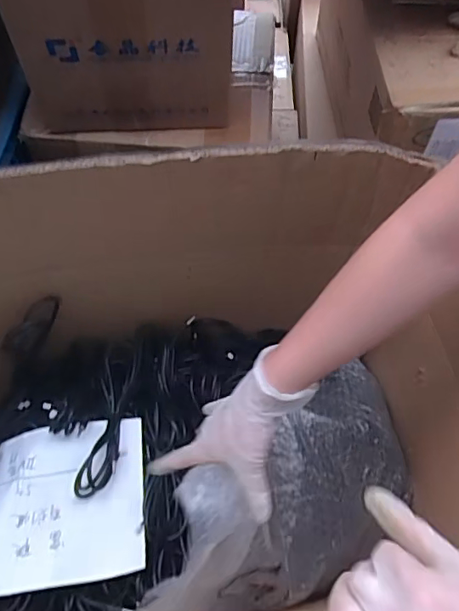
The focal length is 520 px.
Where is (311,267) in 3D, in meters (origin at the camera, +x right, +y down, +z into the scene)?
(0.103, -0.049, 0.642)

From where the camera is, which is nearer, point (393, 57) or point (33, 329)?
point (393, 57)

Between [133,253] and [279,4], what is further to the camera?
[279,4]

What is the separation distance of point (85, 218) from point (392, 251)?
311 millimetres

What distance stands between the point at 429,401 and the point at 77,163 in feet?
1.403

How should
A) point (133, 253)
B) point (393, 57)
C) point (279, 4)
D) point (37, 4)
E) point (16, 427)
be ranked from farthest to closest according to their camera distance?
point (279, 4)
point (16, 427)
point (133, 253)
point (393, 57)
point (37, 4)

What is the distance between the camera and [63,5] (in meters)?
0.443

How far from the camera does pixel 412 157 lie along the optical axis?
1.417ft

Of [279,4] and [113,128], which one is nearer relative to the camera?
[113,128]

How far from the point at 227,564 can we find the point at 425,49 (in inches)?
21.85

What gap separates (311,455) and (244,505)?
0.123 m

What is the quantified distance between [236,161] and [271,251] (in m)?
0.175

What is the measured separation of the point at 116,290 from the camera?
2.113 feet

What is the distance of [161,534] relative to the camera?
626mm

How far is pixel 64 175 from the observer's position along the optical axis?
0.434 m

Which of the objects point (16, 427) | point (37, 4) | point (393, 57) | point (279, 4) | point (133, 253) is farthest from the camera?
point (279, 4)

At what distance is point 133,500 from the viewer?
63.0cm

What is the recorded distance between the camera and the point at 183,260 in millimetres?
599

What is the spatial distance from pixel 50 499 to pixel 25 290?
0.236 meters

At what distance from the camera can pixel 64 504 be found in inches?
24.18

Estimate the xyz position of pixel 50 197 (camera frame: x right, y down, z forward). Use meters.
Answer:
(-0.160, -0.098, 0.463)

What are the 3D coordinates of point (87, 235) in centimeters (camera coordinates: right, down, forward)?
(-14.6, -7.3, 53.3)

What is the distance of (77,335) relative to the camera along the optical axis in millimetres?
735
